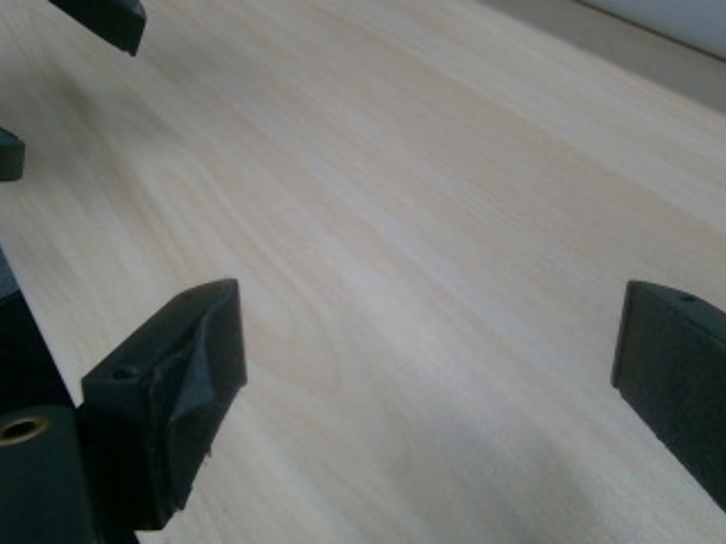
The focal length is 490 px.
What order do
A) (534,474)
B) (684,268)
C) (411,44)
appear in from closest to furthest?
(534,474)
(684,268)
(411,44)

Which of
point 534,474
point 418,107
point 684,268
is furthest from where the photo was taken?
point 418,107

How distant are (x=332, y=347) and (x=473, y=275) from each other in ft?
0.171

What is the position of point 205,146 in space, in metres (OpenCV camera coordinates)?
(-0.068, -0.055, 0.217)

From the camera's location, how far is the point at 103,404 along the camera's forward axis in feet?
0.211

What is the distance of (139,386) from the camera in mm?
63

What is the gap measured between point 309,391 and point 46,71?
23.7 centimetres

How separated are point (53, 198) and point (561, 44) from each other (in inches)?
9.23

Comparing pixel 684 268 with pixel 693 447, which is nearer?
pixel 693 447

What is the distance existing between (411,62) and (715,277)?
15.6 cm

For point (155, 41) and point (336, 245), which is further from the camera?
point (155, 41)

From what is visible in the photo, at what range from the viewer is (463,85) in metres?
0.217

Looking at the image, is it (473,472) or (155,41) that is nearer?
(473,472)

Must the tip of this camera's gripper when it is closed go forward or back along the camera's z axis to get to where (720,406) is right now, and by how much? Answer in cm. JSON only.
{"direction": "back", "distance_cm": 4.2}

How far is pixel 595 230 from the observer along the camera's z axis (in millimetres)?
166

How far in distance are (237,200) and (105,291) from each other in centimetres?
5.8

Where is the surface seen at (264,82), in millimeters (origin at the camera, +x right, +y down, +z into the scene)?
(-47, -90, 237)

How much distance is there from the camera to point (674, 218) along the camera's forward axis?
0.537 ft

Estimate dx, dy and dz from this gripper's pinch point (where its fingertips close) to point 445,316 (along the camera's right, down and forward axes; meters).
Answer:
(0.013, 0.006, 0.044)

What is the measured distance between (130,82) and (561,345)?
0.776 feet

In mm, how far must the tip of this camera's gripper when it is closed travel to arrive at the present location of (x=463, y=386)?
43

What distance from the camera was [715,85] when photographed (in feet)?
0.643

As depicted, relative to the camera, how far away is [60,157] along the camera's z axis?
0.739 feet

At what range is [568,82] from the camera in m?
0.208

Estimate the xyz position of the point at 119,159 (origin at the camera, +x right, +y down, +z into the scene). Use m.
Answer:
(-0.107, -0.049, 0.220)

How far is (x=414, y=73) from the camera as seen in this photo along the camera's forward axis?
0.739 ft

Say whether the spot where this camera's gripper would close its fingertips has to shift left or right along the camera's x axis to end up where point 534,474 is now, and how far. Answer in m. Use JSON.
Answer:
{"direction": "right", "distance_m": 0.032}
